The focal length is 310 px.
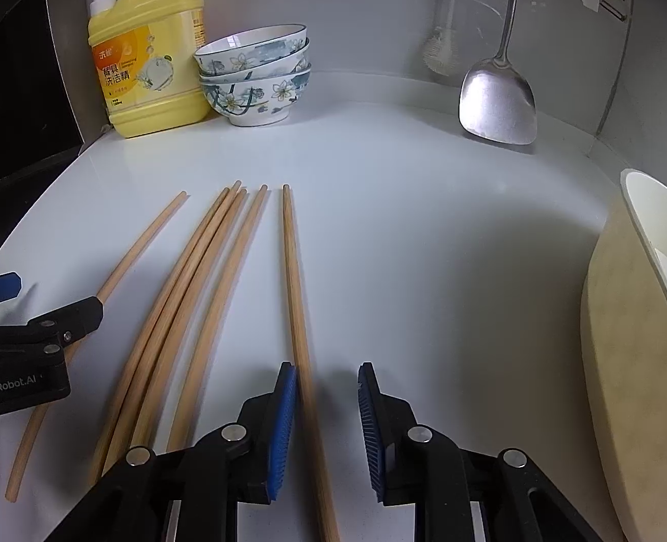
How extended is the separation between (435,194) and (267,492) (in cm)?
21.5

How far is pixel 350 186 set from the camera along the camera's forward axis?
0.22m

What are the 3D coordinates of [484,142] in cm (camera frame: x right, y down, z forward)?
(16.9, -14.9, 30.5)

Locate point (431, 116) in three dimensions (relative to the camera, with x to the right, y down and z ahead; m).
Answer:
(0.120, -0.192, 0.341)

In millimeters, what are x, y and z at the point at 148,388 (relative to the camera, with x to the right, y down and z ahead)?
(-83, 51, 115)

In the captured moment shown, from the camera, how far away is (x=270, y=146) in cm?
26.8

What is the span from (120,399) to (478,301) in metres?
0.19

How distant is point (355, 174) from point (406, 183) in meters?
0.04

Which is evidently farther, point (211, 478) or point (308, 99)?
point (308, 99)

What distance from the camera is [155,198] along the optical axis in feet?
0.71

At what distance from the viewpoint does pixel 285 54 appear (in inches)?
9.34

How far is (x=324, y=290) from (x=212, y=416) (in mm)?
81

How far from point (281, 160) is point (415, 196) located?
0.11 m

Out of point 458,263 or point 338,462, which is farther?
point 458,263

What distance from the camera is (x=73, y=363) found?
0.397 ft

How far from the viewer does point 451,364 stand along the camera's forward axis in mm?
131

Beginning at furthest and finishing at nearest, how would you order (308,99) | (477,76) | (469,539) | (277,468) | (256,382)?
(308,99), (477,76), (256,382), (277,468), (469,539)

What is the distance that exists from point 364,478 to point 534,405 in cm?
8.7

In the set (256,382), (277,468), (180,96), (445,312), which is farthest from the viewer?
(180,96)

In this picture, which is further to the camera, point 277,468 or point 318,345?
point 318,345

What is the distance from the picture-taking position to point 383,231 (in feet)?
0.62

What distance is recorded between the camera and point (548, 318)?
0.15 meters

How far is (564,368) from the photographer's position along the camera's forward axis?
0.13 m
